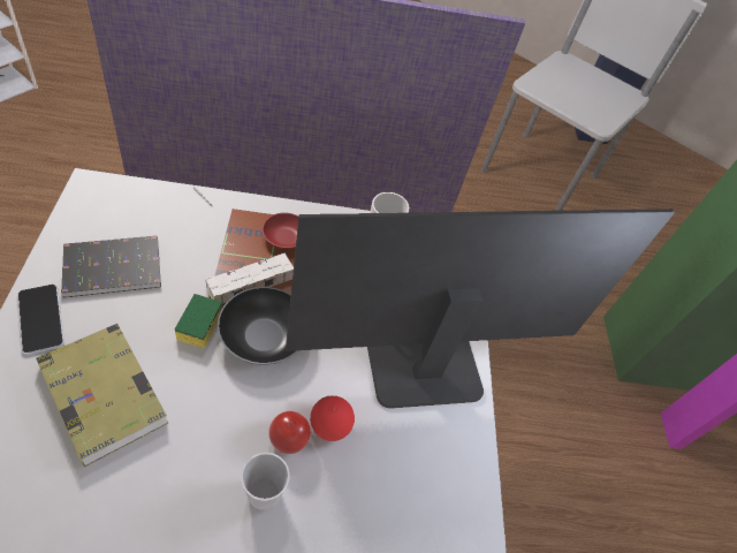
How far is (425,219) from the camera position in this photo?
84.7 cm

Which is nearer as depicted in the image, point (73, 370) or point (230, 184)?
point (73, 370)

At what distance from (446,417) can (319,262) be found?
1.523 feet

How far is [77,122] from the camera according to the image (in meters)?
2.545

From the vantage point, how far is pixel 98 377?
1.061m

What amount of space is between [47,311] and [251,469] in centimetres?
53.6

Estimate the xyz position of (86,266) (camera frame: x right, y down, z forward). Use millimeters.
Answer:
(-590, -21, 1220)

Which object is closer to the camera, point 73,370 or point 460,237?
point 460,237

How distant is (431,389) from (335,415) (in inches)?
8.97

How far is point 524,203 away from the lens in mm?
2676

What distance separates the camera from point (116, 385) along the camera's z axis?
105.7 cm

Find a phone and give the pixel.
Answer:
(40, 319)

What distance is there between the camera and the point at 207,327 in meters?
1.152

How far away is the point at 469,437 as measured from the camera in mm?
1147

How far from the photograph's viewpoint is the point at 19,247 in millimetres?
2105

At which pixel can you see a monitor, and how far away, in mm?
(447, 285), 990 mm

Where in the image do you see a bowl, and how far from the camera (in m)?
(281, 229), 1.383 m

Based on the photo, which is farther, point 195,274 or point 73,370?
point 195,274

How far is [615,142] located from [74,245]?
90.52 inches

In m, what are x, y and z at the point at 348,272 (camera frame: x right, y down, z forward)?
(-0.031, -0.006, 0.917)
